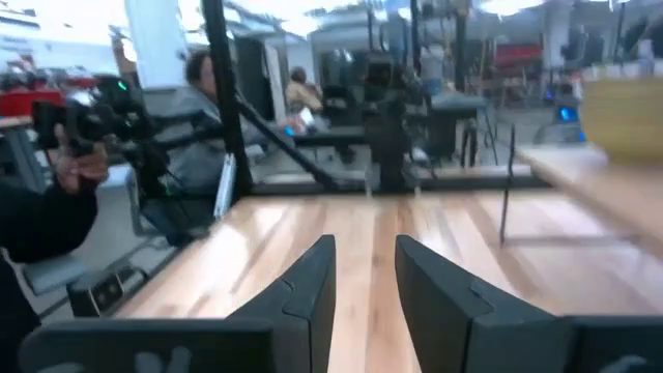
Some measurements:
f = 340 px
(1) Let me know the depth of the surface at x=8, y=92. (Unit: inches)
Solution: ~84.0 in
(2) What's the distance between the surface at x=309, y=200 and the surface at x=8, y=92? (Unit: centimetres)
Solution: ~251.3 cm
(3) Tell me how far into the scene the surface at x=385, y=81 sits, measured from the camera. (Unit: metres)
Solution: ~0.579 m
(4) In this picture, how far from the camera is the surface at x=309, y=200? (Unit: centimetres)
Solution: ~77.8 cm
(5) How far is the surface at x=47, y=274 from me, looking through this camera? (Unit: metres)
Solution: ~0.513 m
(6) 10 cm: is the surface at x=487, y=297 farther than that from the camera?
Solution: no
